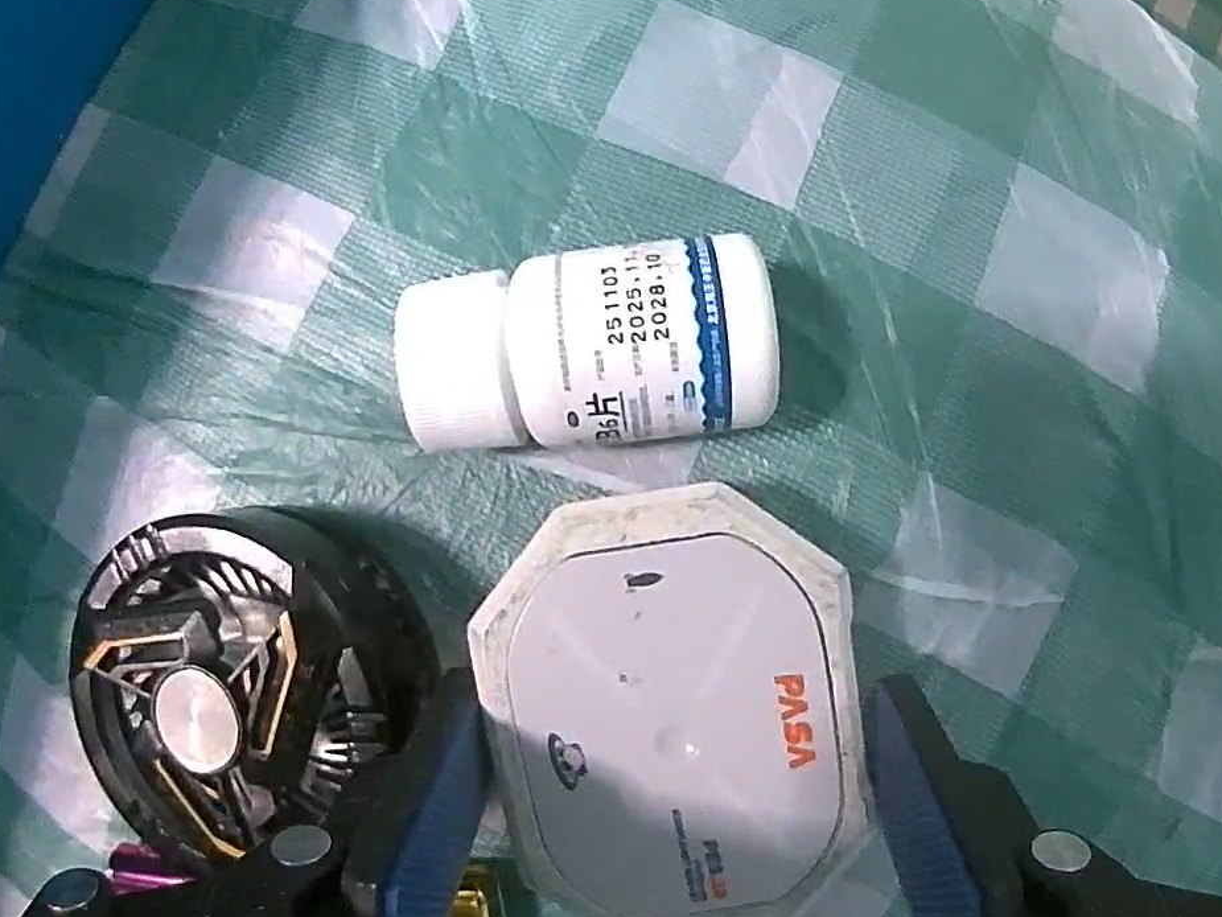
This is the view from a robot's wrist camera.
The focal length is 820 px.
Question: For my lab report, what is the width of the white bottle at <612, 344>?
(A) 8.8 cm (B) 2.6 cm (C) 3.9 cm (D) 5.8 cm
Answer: (B)

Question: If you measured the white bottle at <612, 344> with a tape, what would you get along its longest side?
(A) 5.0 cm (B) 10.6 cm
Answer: (A)

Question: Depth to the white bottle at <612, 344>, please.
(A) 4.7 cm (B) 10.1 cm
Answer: (B)

